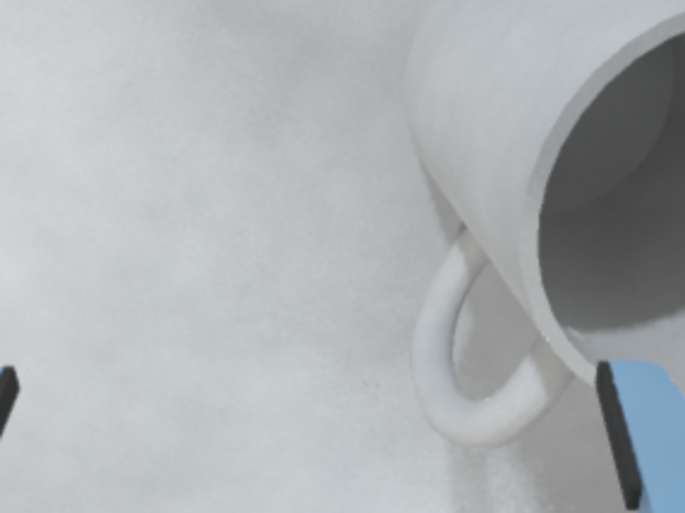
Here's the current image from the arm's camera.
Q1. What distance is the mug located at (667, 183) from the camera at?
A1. 261 millimetres

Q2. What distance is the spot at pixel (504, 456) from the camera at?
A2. 311 millimetres

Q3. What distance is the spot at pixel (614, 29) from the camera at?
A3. 167 millimetres

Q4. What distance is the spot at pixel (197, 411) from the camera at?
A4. 293 millimetres

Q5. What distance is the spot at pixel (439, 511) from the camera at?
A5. 316 millimetres

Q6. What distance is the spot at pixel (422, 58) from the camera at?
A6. 249 millimetres

